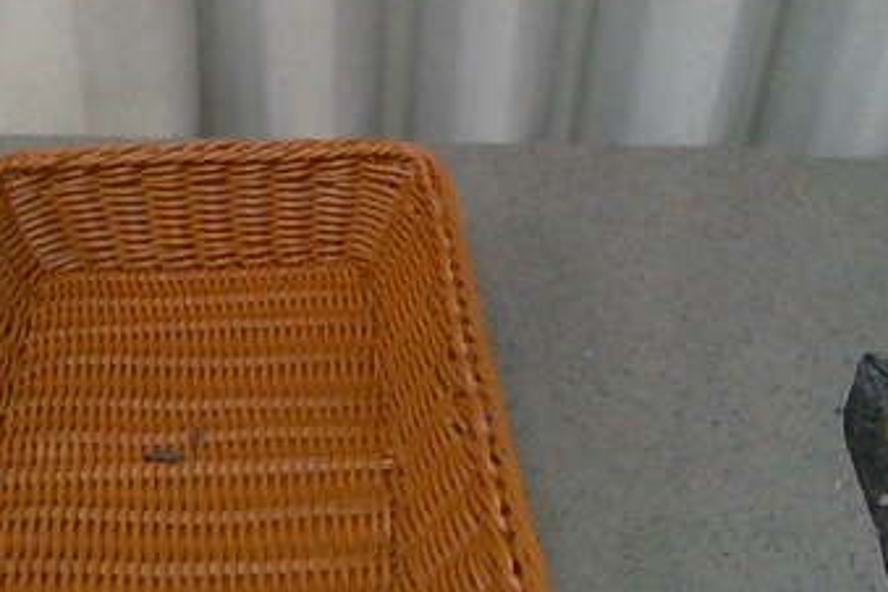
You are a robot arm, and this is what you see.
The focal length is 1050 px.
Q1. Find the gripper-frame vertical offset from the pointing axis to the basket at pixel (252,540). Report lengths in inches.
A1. 10.5 down

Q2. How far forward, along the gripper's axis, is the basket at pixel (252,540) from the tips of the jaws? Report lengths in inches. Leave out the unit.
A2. 7.8

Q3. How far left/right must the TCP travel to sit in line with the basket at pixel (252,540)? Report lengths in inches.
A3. 1.2 left

